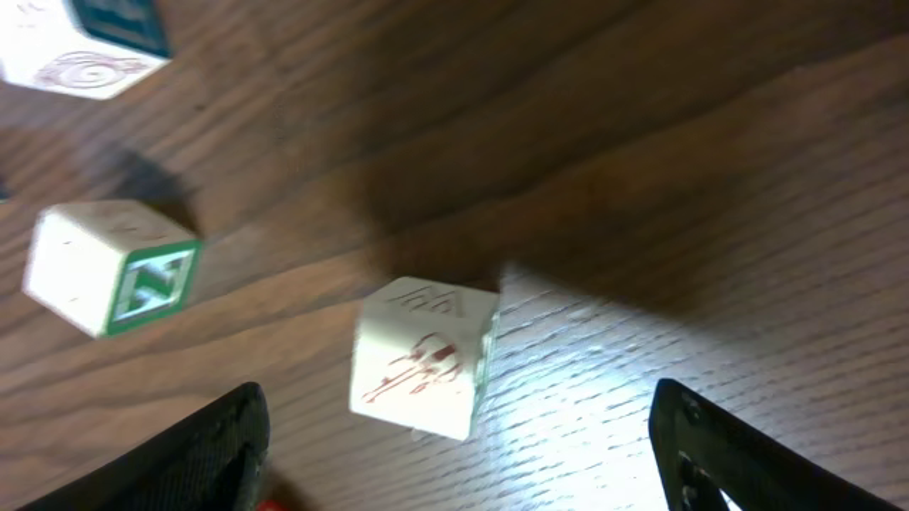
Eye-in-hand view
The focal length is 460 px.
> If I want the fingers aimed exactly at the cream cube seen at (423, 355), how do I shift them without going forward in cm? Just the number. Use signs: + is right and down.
[-0.6, -0.4]
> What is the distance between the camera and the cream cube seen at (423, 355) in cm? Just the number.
11.0
